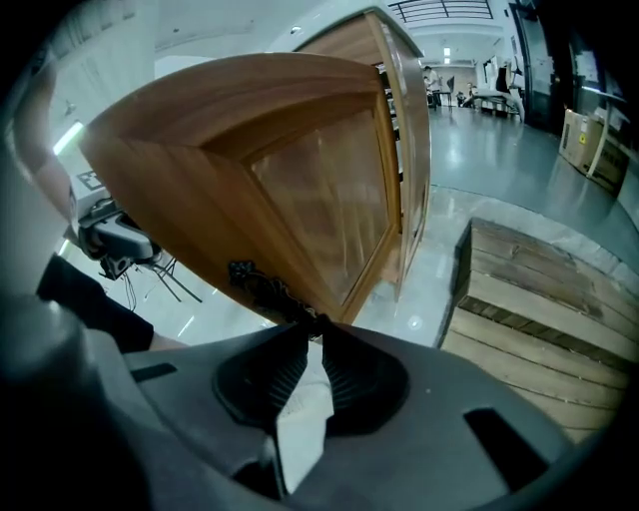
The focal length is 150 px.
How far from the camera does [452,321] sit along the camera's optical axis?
377mm

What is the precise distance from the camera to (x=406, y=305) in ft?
1.770

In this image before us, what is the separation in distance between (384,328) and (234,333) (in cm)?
78.6

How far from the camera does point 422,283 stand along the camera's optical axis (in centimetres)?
56.3

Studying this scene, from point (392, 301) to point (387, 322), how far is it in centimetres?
9.1

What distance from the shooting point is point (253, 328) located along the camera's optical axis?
0.725m

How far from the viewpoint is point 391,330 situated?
505 mm

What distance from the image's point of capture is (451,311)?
0.434 m

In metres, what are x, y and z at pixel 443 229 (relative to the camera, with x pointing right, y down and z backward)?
(0.596, -0.111, -0.591)

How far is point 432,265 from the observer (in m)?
0.587

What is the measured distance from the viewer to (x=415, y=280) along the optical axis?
584mm

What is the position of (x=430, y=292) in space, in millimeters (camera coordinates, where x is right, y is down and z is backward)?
(465, 167, -528)

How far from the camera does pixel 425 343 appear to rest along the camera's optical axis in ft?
1.387

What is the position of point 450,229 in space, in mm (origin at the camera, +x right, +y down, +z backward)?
(620, -110, -568)
